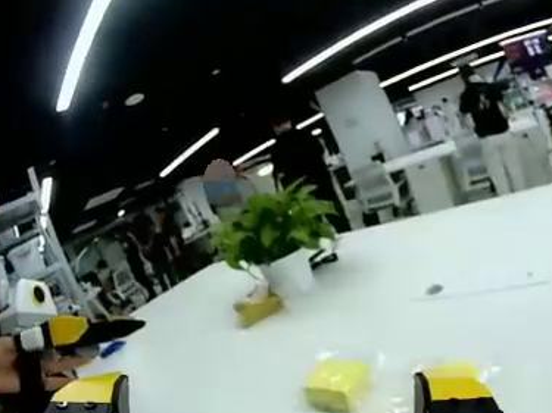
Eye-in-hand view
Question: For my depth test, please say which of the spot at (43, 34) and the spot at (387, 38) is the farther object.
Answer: the spot at (387, 38)

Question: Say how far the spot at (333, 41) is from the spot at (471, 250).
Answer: 3.85 m

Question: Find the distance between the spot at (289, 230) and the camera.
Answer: 0.86 m

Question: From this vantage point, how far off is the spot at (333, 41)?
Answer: 3.71 m

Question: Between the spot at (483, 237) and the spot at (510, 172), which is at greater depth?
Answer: the spot at (510, 172)

